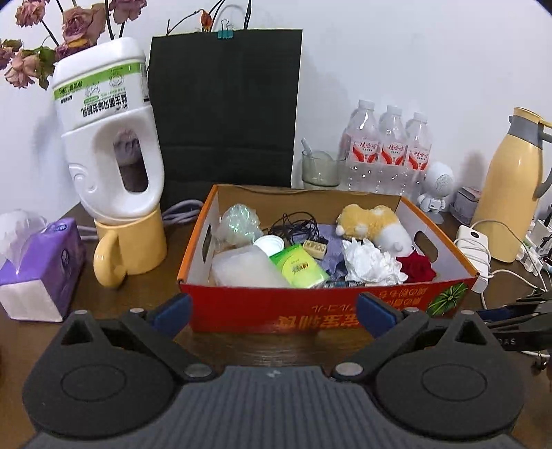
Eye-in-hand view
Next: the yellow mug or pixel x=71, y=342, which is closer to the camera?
Pixel x=71, y=342.
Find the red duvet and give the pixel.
I don't see a red duvet.
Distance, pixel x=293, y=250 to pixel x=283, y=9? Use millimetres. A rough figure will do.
446 mm.
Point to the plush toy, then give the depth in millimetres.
x=376, y=223, 369 mm
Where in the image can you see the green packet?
x=298, y=266
